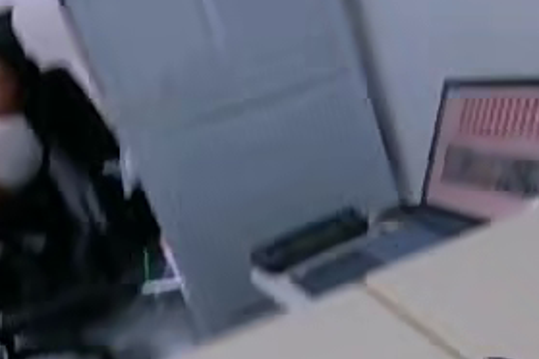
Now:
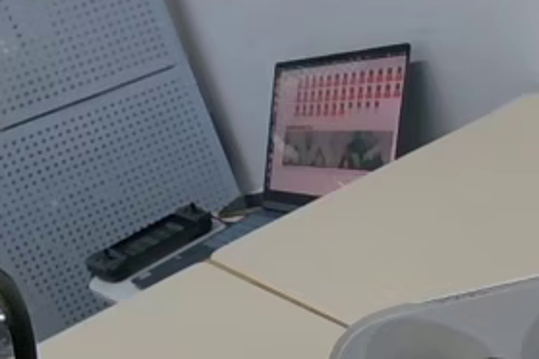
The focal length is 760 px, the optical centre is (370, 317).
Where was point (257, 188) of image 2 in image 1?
[415, 197]
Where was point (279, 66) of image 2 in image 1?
[447, 82]
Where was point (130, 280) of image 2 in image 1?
[287, 275]
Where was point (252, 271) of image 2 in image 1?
[396, 298]
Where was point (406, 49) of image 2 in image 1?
out of view
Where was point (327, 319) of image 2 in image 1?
out of view
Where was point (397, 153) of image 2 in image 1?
out of view
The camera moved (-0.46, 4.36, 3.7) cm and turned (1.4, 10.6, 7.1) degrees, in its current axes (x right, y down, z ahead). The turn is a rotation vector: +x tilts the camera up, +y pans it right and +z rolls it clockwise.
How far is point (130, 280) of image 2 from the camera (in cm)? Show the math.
Same point in image 1: (287, 275)
Lens distortion: small
With the camera's turn undone = (287, 275) rotated by (-1.4, -10.6, -7.1) degrees = (137, 312)
Shift in y = 312 - 280 = 32 px
Pixels from centre = 312 - 317 = -5 px
Depth = (focal length × move down - pixels from centre × move ahead) / shift = (760 × 4.36 - (-5) × 3.7) / 32 = (3313.6 - (-18.5)) / 32 = 3332.1 / 32 = 104.1 cm
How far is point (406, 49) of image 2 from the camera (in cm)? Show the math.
Same point in image 1: out of view, so can't triangulate
Estimated depth ≈ 90.0 cm
